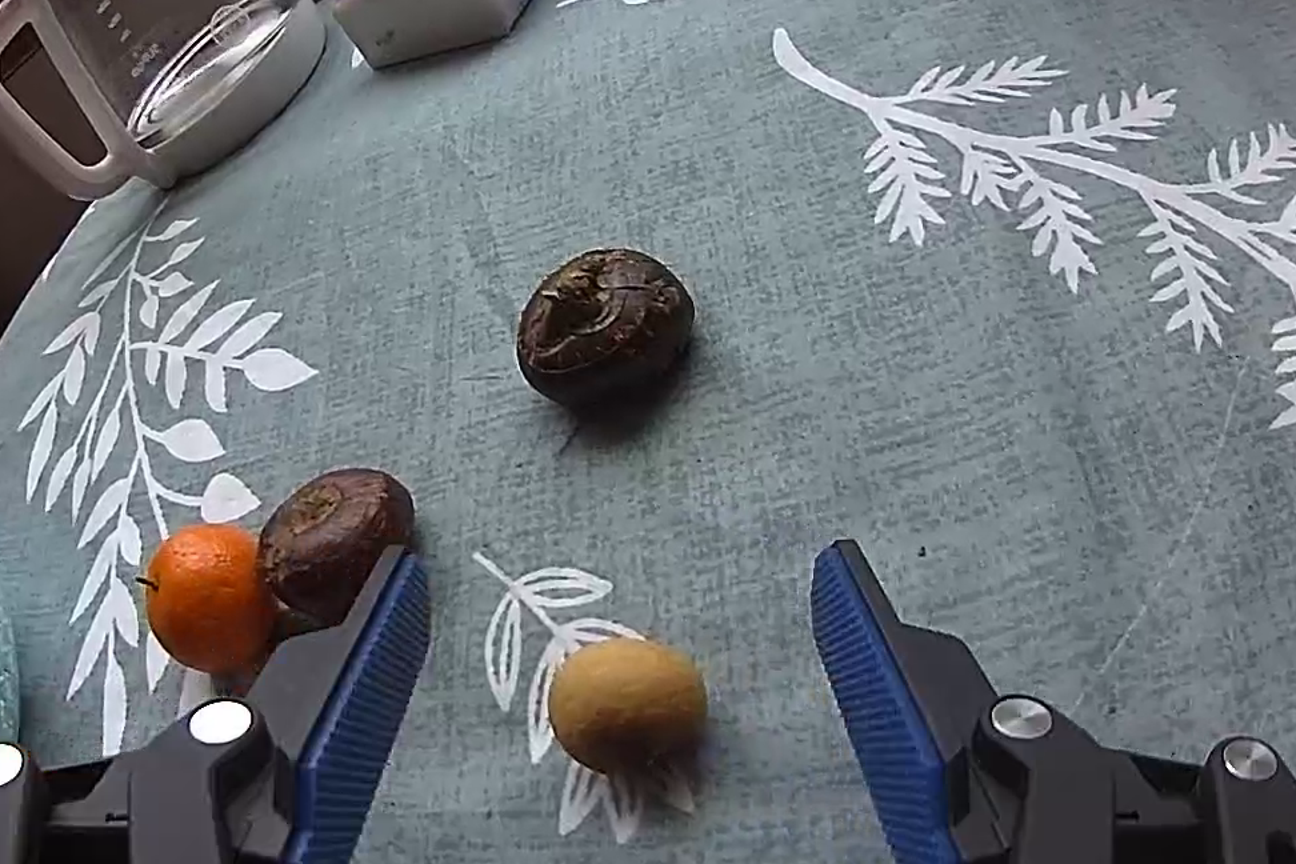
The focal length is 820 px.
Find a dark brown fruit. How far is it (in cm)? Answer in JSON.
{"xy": [610, 320], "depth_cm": 19.0}
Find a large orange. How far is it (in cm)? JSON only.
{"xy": [210, 615], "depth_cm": 18.0}
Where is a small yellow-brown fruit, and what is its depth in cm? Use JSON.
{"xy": [631, 706], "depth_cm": 13.2}
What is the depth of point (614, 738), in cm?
13.2
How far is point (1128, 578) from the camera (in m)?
0.126
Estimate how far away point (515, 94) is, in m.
0.303
